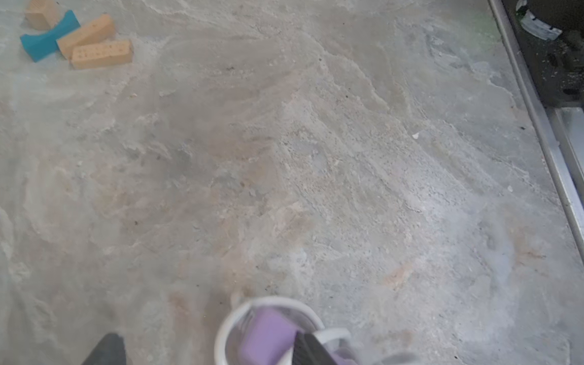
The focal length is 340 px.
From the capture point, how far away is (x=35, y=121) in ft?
1.117

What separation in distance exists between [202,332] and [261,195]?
0.122m

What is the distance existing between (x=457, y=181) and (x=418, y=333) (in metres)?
0.130

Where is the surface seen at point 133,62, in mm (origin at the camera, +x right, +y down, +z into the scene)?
(-196, -139, 380)

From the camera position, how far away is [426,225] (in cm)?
33.4

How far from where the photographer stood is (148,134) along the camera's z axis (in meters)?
0.346

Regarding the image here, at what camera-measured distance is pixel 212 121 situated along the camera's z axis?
14.07 inches

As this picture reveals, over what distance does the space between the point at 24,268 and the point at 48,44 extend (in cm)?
26.3

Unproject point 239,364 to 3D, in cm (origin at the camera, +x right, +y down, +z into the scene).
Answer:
(-4.3, 13.0, 27.3)

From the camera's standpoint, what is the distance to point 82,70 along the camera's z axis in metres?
0.372

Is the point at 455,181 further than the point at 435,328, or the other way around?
the point at 455,181

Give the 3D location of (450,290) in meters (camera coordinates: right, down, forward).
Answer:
(0.118, 0.077, 0.315)

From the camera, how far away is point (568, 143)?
1.219ft

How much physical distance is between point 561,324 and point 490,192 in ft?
0.322

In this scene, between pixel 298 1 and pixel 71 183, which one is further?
pixel 298 1

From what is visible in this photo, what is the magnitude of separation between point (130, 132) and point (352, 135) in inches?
9.26

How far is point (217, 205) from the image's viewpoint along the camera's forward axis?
1.059 ft

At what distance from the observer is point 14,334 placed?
26.4 centimetres

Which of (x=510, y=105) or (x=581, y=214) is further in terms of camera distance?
(x=510, y=105)

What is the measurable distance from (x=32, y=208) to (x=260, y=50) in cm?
30.1

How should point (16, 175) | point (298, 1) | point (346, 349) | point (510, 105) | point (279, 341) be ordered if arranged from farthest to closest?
point (298, 1), point (510, 105), point (16, 175), point (346, 349), point (279, 341)

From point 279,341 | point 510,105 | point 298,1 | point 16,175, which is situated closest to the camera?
point 279,341

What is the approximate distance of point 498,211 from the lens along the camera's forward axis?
1.129 ft
